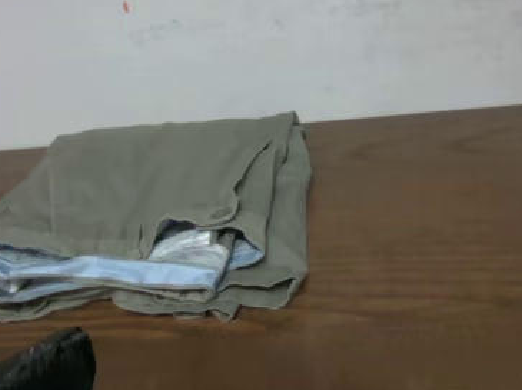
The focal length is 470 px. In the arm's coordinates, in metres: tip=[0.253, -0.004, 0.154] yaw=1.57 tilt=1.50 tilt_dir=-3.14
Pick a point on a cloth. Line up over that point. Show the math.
Cloth: pixel (67, 247)
Where the gripper would land: below the image
Error right in the image ≈ -0.192 m
Error up in the image ≈ 0.208 m
Image right, in the arm's axes = (cos(yaw), sin(yaw)) = (cos(1.57), sin(1.57)) = (0.001, 1.000)
Image up, in the arm's axes = (-sin(yaw), cos(yaw)) = (-1.000, 0.001)
Move = error right × image right + error up × image up = -0.192 × (0.001, 1.000) + 0.208 × (-1.000, 0.001) = (-0.208, -0.192) m
Goal = tip + move = (0.253, -0.004) + (-0.208, -0.192) = (0.045, -0.196) m
Distance to move = √((-0.208)² + (-0.192)²) = 0.283 m
Lined up to begin with (within 0.02 m)? 0.283 ≥ 0.02, so no
